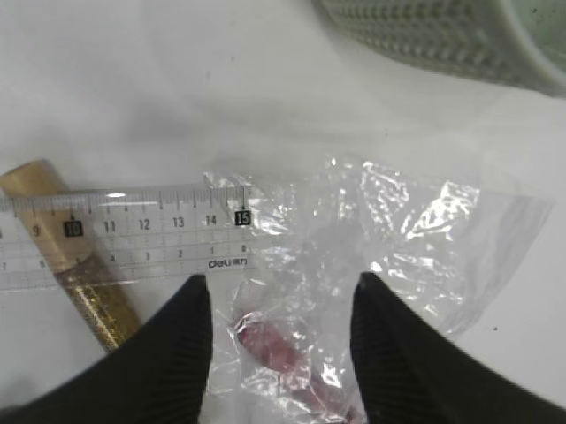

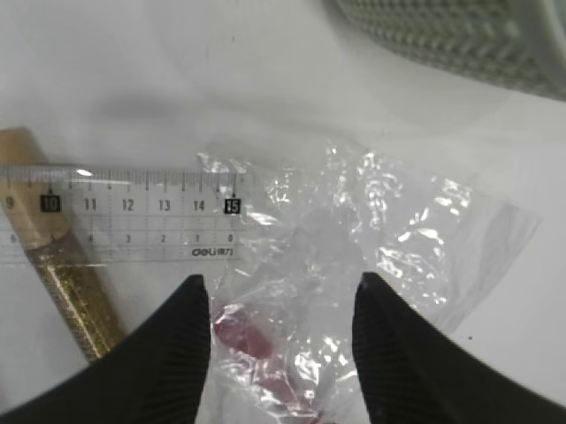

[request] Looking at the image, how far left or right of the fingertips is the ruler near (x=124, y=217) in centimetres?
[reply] Left by 4.5 cm.
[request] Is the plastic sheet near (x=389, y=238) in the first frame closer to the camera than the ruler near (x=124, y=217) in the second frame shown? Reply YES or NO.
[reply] NO.
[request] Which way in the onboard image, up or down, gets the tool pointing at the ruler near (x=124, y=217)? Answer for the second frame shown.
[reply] Up.
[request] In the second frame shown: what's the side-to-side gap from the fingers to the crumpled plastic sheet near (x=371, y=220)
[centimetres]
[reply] Right by 3.9 cm.
